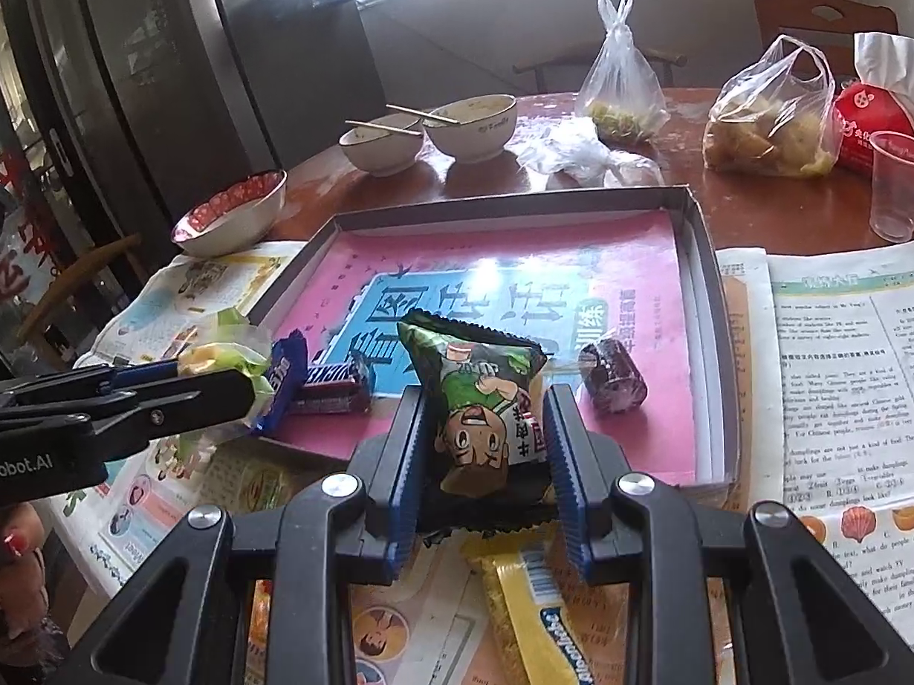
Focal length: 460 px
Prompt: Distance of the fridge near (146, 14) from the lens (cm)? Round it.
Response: 69 cm

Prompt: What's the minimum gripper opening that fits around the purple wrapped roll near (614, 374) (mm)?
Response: 26 mm

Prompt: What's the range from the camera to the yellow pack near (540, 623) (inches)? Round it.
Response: 5 in

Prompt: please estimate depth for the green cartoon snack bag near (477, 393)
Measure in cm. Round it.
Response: 11 cm

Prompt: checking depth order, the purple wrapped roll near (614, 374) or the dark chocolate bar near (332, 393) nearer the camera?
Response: the purple wrapped roll

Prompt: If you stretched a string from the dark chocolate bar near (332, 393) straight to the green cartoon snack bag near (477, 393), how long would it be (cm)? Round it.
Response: 16 cm

